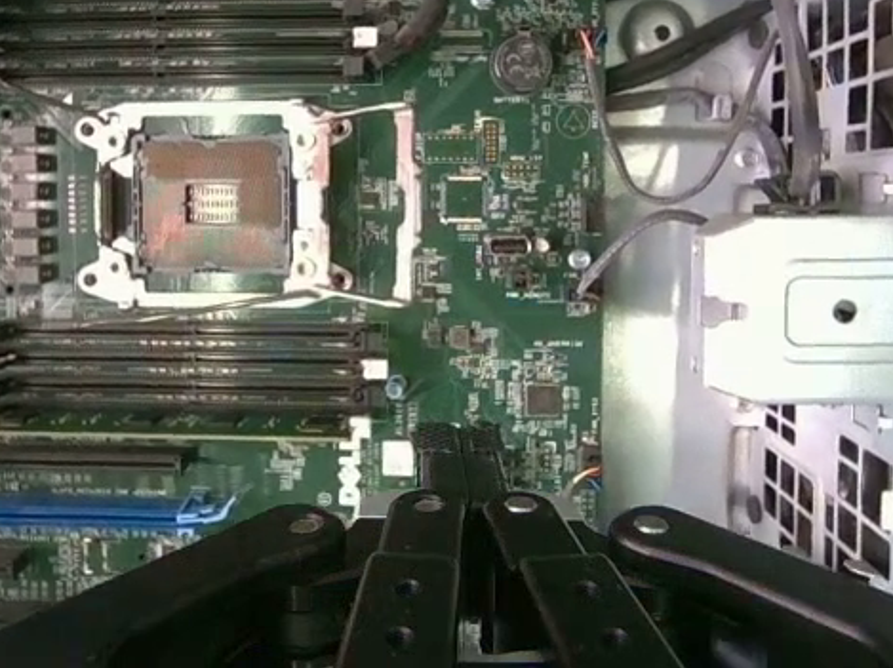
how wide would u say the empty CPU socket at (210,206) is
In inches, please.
Approximately 2.2 in.

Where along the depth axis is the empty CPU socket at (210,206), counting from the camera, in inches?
10.9 in, roughly.

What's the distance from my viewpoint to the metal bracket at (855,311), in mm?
Roughly 192 mm from the viewpoint.

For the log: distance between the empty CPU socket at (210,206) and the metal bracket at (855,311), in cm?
Approximately 21.0 cm.

